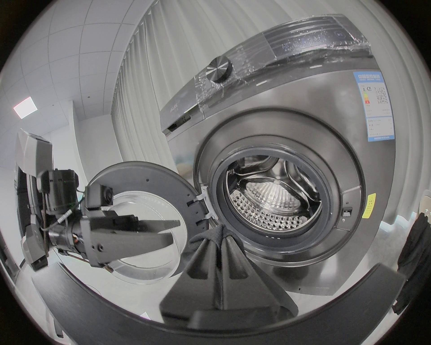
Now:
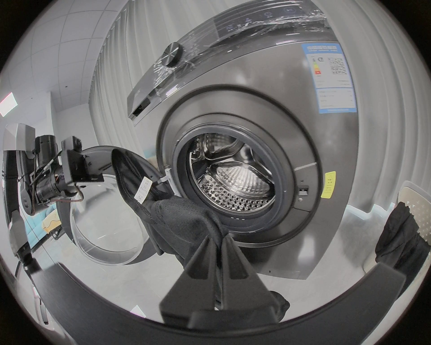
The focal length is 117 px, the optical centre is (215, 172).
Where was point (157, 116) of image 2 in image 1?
[198, 133]
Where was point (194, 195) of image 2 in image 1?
[230, 213]
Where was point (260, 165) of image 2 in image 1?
[293, 182]
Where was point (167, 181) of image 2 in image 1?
[203, 199]
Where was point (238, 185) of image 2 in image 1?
[271, 202]
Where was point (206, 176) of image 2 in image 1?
[235, 192]
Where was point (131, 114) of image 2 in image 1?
[166, 129]
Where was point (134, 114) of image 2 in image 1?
[169, 129]
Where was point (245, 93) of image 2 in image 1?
[301, 117]
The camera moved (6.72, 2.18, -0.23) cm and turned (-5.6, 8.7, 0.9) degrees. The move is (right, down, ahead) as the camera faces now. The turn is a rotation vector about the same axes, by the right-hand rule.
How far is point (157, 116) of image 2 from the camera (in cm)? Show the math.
Match in image 1: (198, 133)
Lens distortion: too large to triangulate
Depth by eye ≈ 28.0 cm
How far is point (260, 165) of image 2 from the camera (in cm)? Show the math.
Match in image 1: (293, 182)
Lens distortion: too large to triangulate
Depth by eye ≈ 50.2 cm
